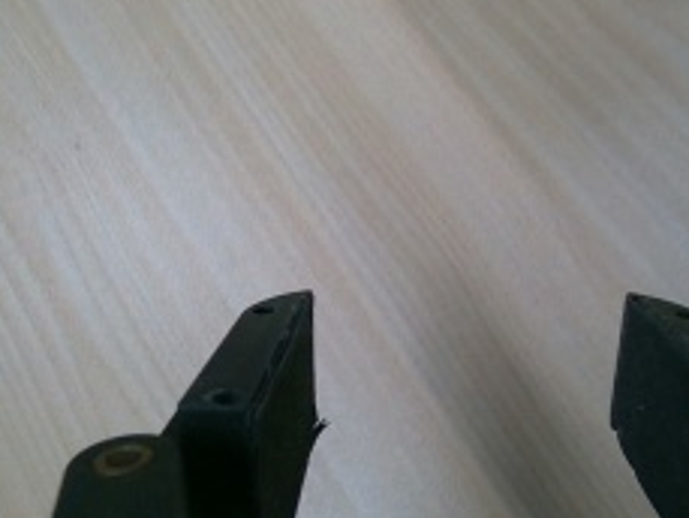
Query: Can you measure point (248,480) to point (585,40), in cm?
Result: 13.2 centimeters
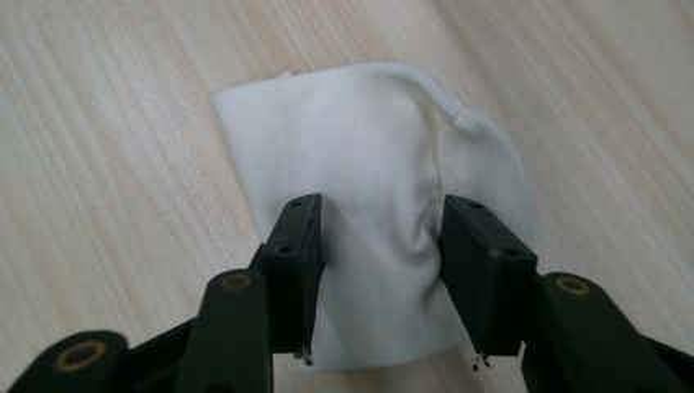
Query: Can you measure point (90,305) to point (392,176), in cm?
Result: 10.6 centimeters
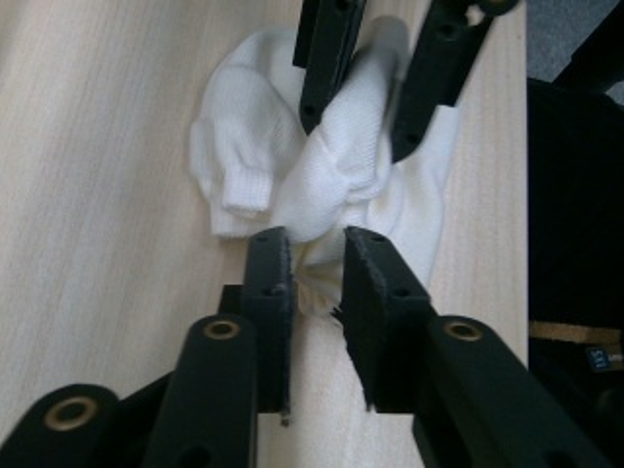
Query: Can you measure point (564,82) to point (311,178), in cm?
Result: 47.4 centimeters
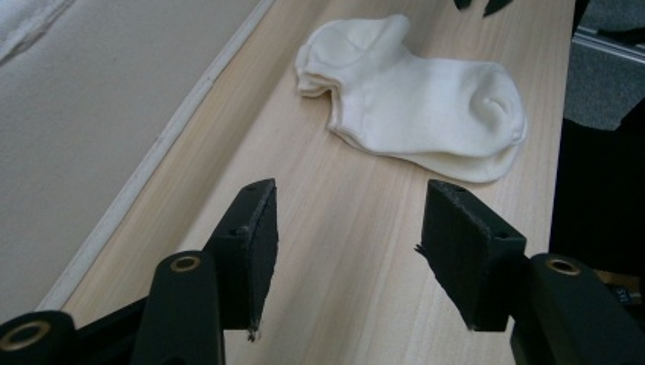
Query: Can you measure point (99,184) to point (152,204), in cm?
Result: 3.0 centimeters
